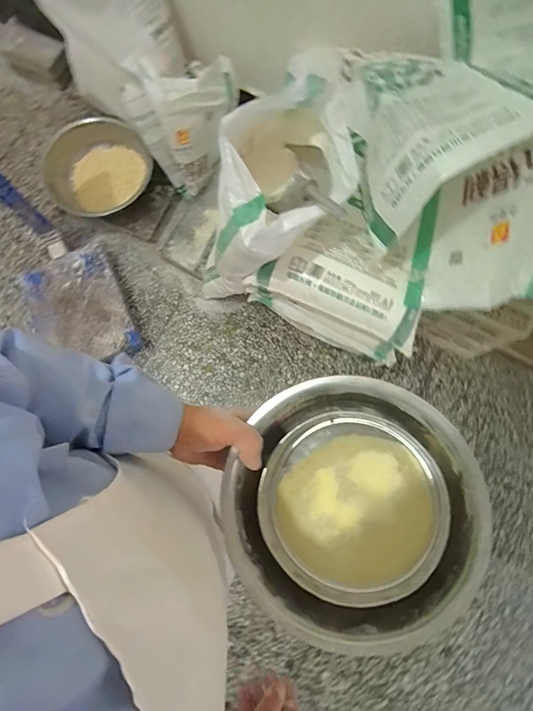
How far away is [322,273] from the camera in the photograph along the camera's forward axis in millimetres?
1004

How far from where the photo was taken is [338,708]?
1.191 m

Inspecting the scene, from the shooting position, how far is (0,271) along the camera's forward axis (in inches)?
55.28

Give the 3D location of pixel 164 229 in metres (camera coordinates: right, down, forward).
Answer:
(-0.375, -0.465, 1.439)

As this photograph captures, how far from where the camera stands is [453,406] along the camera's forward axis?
1.364m

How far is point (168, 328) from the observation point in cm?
138.8

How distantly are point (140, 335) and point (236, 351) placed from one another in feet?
1.122

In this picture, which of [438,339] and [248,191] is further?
[438,339]

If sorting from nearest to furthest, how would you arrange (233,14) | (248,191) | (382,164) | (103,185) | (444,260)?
(248,191) < (382,164) < (444,260) < (233,14) < (103,185)

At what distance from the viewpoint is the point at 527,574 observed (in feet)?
4.138

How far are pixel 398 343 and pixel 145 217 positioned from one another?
0.992 metres

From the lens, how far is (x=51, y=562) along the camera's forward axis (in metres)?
0.171

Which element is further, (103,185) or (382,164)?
(103,185)

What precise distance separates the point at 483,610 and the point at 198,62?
6.574ft

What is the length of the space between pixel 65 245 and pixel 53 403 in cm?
129.6

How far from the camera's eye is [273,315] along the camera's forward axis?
54.98 inches

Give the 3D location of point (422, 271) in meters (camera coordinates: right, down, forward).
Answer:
(0.396, -0.212, 0.988)

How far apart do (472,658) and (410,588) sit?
126.5 centimetres

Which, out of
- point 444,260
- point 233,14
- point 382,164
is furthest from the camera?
point 233,14

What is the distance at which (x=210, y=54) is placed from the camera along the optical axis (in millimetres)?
1265

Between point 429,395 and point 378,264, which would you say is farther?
point 429,395

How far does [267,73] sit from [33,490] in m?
1.480

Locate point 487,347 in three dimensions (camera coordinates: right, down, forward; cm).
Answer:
(72.2, -2.6, 127.4)
